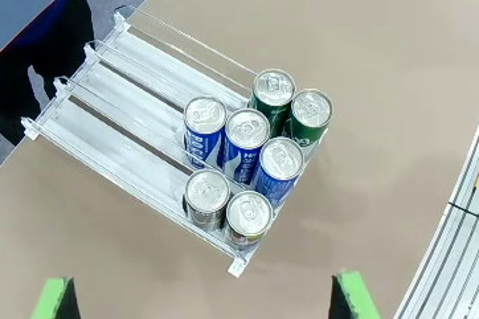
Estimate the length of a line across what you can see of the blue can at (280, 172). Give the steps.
Physical span ≈ 4.5 cm
Opposite edges: (260, 162), (295, 180)
Apparent span = √((295 - 260)² + (180 - 162)²) = 39 px
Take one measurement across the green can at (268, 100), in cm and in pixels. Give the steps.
Physical span ≈ 4.6 cm
Opposite edges: (252, 96), (289, 107)
Apparent span = √((289 - 252)² + (107 - 96)²) = 39 px
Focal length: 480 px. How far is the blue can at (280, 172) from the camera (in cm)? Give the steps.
Depth = focal length × physical span / apparent span = 480 × 4.5 / 39 = 55.4 cm
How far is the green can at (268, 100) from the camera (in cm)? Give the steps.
Depth = focal length × physical span / apparent span = 480 × 4.6 / 39 = 56.6 cm
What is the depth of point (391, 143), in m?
0.698
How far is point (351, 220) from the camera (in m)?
0.651
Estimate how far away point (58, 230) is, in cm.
64.0
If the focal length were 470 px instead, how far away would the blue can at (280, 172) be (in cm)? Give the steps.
Depth = focal length × physical span / apparent span = 470 × 4.5 / 39 = 54.2 cm
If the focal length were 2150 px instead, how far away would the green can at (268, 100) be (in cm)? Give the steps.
Depth = focal length × physical span / apparent span = 2150 × 4.6 / 39 = 253.6 cm
